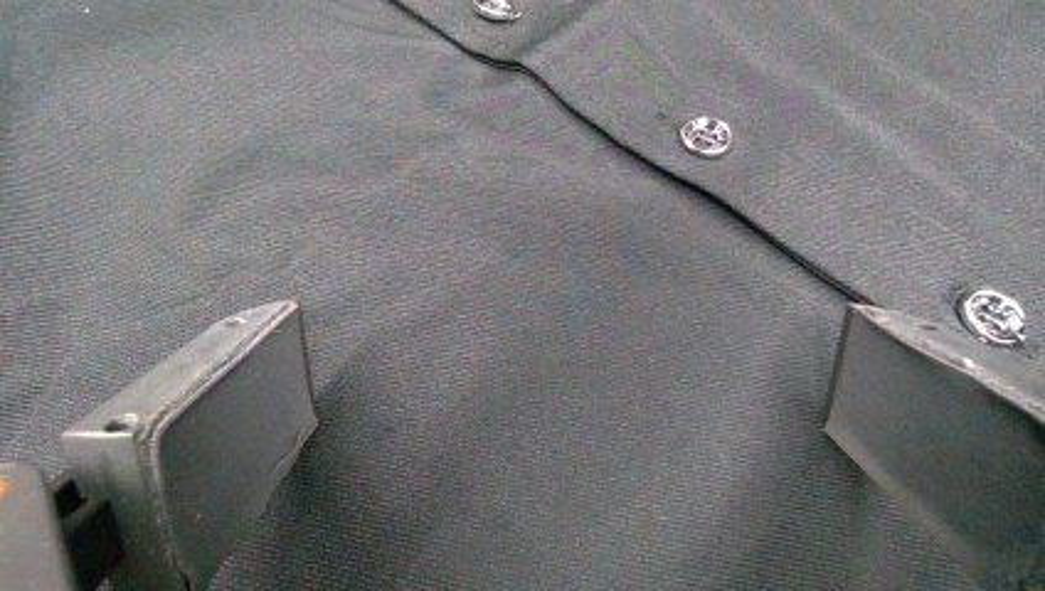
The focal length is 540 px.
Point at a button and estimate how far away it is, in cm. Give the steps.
Location: (992, 316)
Endpoints: (962, 318), (1024, 318)
Apparent span = 1024 − 962 = 62 px
Real span ≈ 1.2 cm
Depth = focal length × real span / apparent span = 540 × 1.2 / 62 = 10.5 cm
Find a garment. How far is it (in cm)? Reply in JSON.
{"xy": [407, 166], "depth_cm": 11.8}
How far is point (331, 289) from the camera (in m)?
0.105
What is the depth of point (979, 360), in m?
0.063
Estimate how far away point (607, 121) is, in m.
0.122
